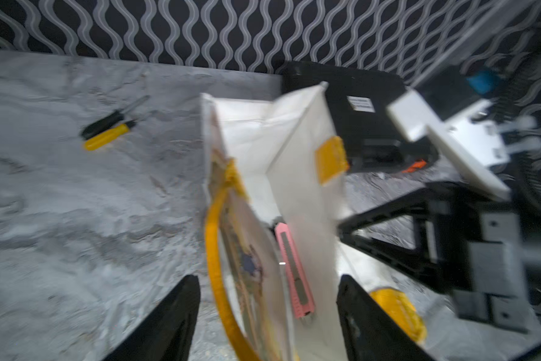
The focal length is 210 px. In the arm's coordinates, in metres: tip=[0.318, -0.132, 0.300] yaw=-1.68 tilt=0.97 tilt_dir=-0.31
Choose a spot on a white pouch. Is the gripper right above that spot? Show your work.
White pouch: pixel (259, 130)
Going straight down, the gripper lands at: (221, 286)
Gap right in the image ≈ 0.016 m
Gap up in the image ≈ 0.165 m
Image right, in the arm's axes = (cos(yaw), sin(yaw)) = (cos(-1.68), sin(-1.68)) = (-0.109, -0.994)
Image up, in the arm's axes = (-sin(yaw), cos(yaw)) = (0.994, -0.109)
Move = gap right × image right + gap up × image up = 0.016 × (-0.109, -0.994) + 0.165 × (0.994, -0.109) = (0.162, -0.034) m
New position = tip + move = (0.318, -0.132) + (0.162, -0.034) = (0.480, -0.166) m
Length of the move = √(0.162² + (-0.034)²) = 0.166 m
Lined up (within 0.02 m)? 0.166 ≥ 0.02, so no
